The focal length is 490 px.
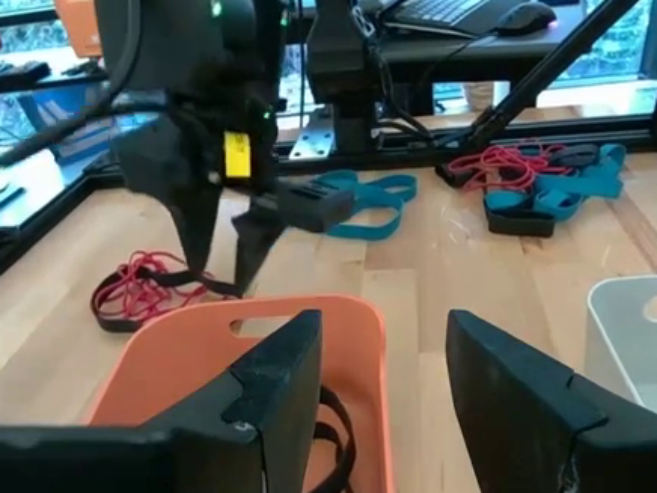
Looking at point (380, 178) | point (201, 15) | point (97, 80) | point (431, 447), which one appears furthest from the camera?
point (97, 80)

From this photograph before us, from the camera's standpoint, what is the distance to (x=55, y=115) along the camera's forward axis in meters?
3.151

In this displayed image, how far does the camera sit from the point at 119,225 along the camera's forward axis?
1.871 feet

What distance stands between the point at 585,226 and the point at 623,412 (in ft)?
1.409

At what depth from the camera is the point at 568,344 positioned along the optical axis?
0.329 metres

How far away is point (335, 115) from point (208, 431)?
56.0cm

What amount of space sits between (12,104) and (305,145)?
3.528 meters

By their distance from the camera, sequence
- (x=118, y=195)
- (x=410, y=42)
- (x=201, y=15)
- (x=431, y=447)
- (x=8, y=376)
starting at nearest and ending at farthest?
1. (x=201, y=15)
2. (x=431, y=447)
3. (x=8, y=376)
4. (x=118, y=195)
5. (x=410, y=42)

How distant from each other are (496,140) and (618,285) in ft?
1.195

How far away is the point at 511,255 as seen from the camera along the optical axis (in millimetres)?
421

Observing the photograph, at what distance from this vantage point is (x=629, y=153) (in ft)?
1.809

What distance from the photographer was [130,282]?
0.447 metres

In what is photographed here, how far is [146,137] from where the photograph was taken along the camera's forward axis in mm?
288

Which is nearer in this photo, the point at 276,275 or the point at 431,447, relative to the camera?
the point at 431,447

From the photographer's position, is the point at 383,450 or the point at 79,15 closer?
the point at 383,450

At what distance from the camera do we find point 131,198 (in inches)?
24.82

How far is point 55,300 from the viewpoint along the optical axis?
46.1 centimetres

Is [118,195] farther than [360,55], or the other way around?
[118,195]

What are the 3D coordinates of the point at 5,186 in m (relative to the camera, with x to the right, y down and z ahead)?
(-2.002, -0.373, 3.060)

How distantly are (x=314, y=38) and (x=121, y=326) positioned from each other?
1.144ft

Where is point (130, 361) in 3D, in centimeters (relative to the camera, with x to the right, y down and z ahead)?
(-10.8, 6.2, 26.8)

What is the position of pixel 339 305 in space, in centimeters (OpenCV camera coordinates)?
(0.7, 3.4, 28.5)

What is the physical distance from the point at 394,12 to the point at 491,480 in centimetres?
94.8
